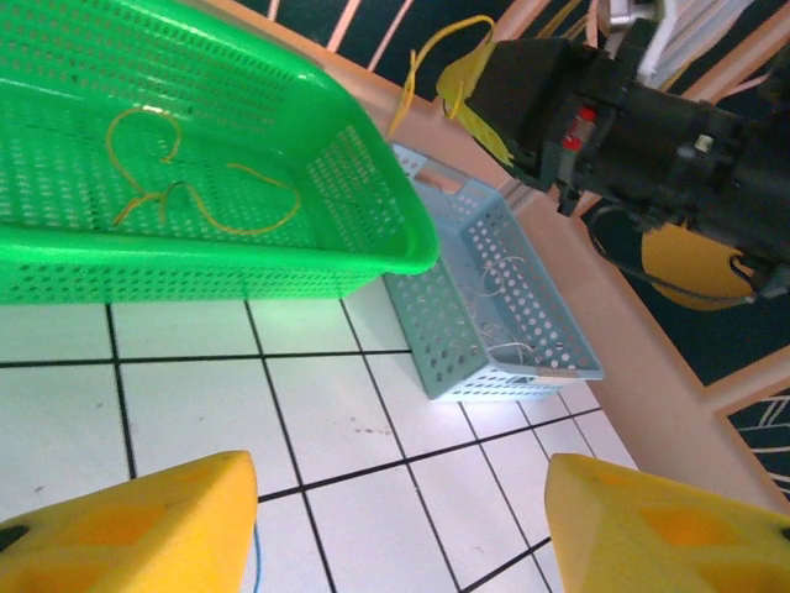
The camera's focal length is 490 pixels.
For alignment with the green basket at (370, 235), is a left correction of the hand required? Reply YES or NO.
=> YES
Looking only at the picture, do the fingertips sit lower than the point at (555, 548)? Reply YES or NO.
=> NO
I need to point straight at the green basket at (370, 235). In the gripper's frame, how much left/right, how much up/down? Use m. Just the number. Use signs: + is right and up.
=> [-0.025, -0.082]
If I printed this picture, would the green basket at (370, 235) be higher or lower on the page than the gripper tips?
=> higher
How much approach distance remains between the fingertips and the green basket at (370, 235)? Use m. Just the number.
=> 0.380
